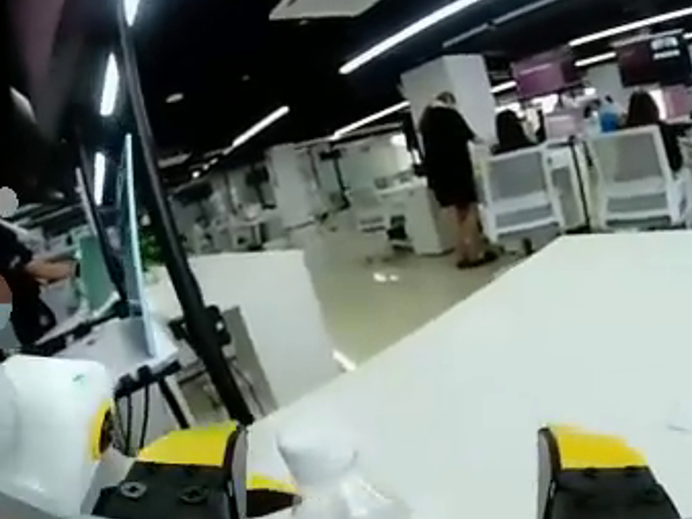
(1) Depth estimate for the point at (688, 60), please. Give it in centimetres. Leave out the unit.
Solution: 205.1
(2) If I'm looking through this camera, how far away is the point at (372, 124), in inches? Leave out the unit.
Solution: 204.7
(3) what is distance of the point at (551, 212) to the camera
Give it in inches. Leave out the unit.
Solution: 97.5
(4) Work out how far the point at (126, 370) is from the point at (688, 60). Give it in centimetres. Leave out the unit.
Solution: 337.5
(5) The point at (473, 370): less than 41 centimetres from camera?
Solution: No
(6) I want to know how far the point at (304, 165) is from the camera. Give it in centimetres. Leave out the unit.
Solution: 508.1
